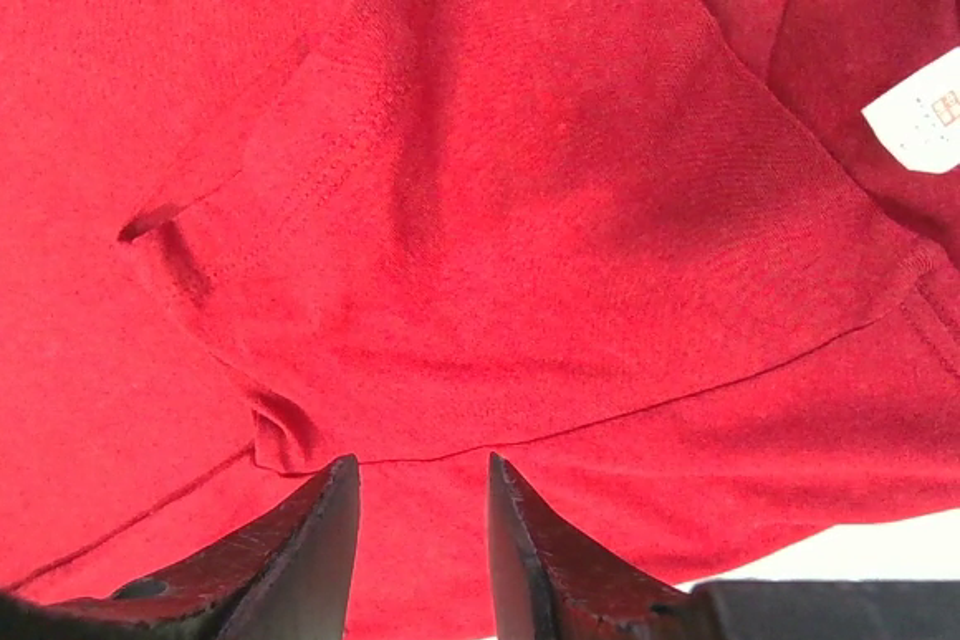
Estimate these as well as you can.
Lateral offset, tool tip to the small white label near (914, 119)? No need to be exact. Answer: About 12 centimeters right, I think.
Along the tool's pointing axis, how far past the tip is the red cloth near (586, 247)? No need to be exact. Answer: Roughly 7 centimeters.
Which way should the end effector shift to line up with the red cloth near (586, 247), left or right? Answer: Confirmed: right.
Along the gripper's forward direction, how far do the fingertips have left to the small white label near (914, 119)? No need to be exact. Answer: 7 centimeters ahead.
